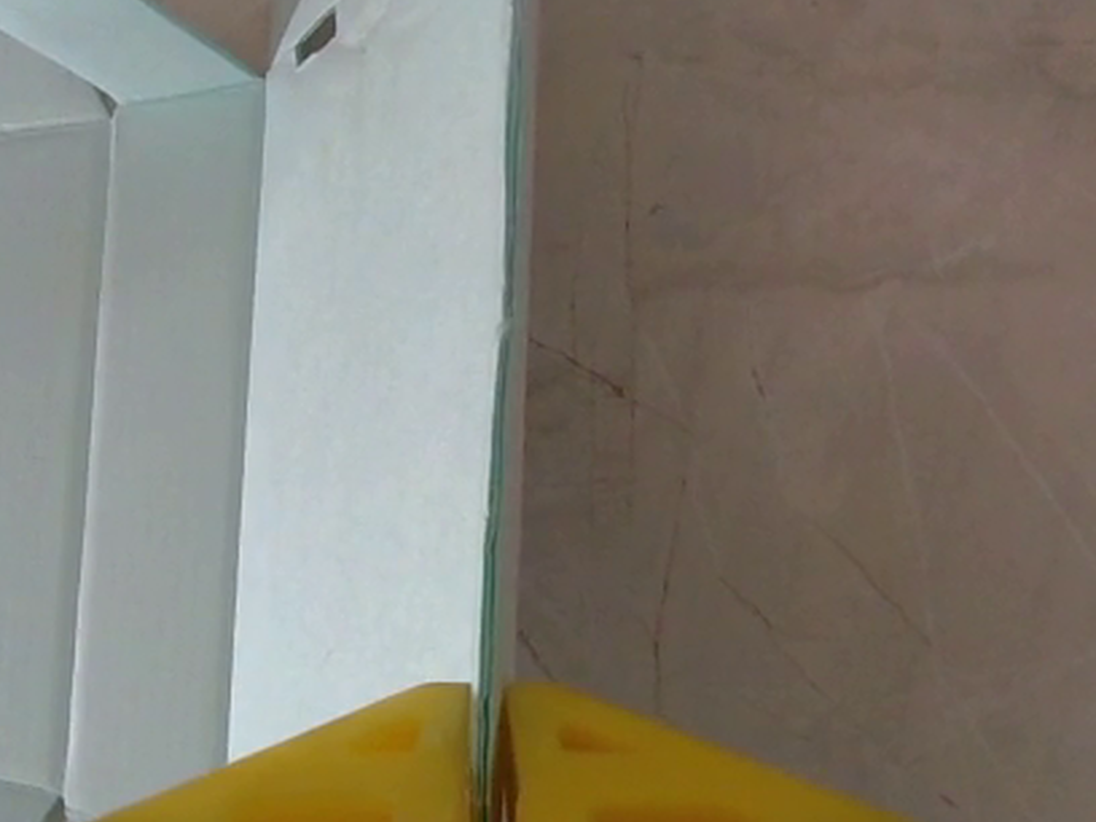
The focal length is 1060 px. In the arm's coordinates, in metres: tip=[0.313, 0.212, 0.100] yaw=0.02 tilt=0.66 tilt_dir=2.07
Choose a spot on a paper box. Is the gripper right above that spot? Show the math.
Paper box: at (87, 452)
Going straight down, the gripper lands at: (663, 609)
Offset right in the picture ≈ -0.121 m
Offset up in the picture ≈ 0.027 m
Picture right, in the arm's axes = (cos(yaw), sin(yaw)) = (cos(0.02), sin(0.02)) = (1.000, 0.020)
Picture up, in the arm's axes = (-sin(yaw), cos(yaw)) = (-0.020, 1.000)
Move = offset right × picture right + offset up × picture up = -0.121 × (1.000, 0.020) + 0.027 × (-0.020, 1.000) = (-0.122, 0.025) m
Goal = tip + move = (0.313, 0.212) + (-0.122, 0.025) = (0.191, 0.237) m
Distance to move = √((-0.122)² + 0.025²) = 0.125 m
Lined up (within 0.02 m)? 0.125 ≥ 0.02, so no
